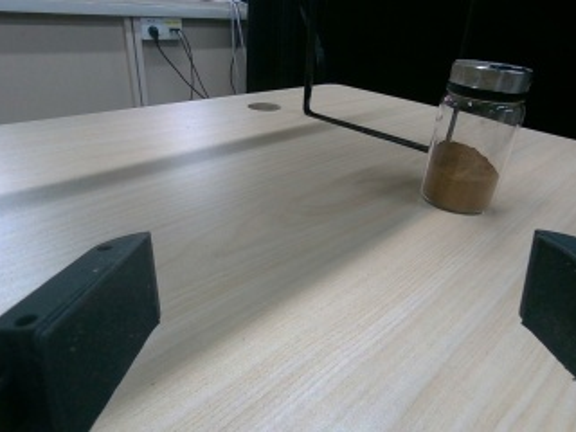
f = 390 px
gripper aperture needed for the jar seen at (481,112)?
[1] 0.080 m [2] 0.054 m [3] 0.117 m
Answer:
2
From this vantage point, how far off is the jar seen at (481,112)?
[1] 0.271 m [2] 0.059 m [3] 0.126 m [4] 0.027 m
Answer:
1
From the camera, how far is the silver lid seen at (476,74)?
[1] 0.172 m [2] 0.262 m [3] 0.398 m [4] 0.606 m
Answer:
2
